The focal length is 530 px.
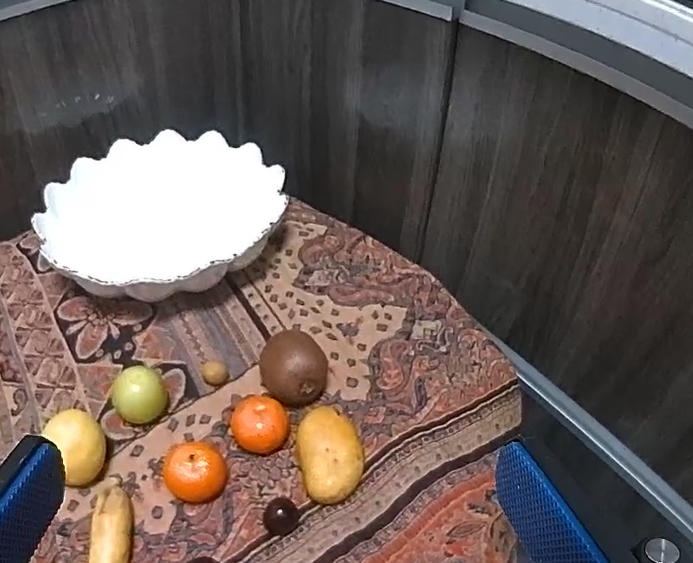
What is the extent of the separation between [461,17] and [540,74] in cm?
9.1

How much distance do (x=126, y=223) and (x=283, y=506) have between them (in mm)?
393

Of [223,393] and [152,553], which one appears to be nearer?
[152,553]

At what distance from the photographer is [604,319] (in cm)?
44.9

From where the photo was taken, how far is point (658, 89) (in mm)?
316

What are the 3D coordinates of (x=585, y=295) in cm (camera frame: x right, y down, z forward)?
(22.3, 1.3, 45.5)

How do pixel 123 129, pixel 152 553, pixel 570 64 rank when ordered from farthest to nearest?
pixel 123 129, pixel 570 64, pixel 152 553

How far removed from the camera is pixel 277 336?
1.445ft

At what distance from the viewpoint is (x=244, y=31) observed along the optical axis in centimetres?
69.0

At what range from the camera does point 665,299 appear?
385 mm

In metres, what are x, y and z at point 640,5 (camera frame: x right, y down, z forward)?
(0.206, -0.184, 0.281)

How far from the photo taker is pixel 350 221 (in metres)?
0.687

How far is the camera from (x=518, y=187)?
46.8 centimetres

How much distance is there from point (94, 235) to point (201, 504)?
1.141 ft

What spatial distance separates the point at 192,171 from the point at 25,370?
32.2 cm

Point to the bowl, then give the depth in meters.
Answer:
(159, 219), 0.599 meters

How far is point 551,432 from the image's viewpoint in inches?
21.75

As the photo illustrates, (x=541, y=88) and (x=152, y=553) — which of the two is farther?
(x=541, y=88)
